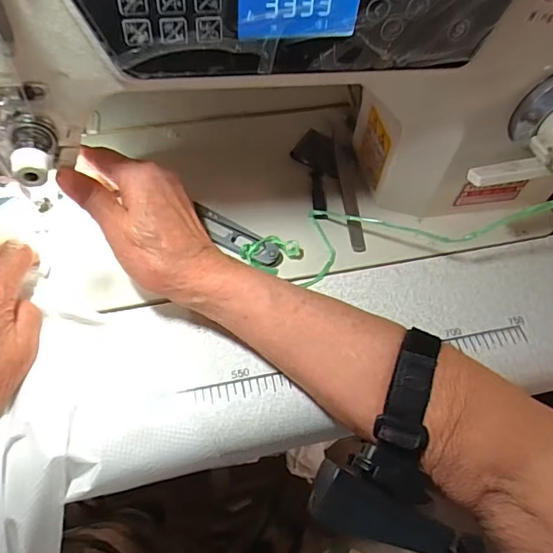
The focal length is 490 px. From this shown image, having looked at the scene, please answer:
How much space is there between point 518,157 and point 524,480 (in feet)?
0.67

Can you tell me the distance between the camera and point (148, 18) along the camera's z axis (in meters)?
0.21

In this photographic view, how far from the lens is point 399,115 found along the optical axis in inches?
12.50

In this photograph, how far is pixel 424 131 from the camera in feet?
1.05

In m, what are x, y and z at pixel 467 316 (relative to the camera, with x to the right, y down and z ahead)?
(0.135, 0.028, 0.342)

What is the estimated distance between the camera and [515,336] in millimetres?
336

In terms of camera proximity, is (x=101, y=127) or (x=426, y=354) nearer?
(x=426, y=354)

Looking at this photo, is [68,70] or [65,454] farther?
[65,454]

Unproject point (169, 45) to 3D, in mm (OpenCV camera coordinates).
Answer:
(-49, -106, 223)

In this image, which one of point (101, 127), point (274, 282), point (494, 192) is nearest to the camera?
point (274, 282)

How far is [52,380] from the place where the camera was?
11.56 inches

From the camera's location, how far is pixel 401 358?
268 millimetres

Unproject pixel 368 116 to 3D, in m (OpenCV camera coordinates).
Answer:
(0.072, -0.125, 0.380)

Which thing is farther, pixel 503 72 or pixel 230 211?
pixel 230 211

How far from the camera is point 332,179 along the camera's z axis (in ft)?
1.30

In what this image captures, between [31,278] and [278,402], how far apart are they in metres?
0.18

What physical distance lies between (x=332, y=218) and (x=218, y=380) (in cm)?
15.6

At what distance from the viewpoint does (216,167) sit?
40.8cm

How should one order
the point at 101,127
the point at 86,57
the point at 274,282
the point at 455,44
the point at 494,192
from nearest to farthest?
the point at 86,57 < the point at 455,44 < the point at 274,282 < the point at 494,192 < the point at 101,127

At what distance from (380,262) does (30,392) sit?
0.25 metres

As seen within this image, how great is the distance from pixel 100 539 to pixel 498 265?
0.45m

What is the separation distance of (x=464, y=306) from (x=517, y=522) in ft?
0.48

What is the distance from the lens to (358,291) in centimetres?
35.1
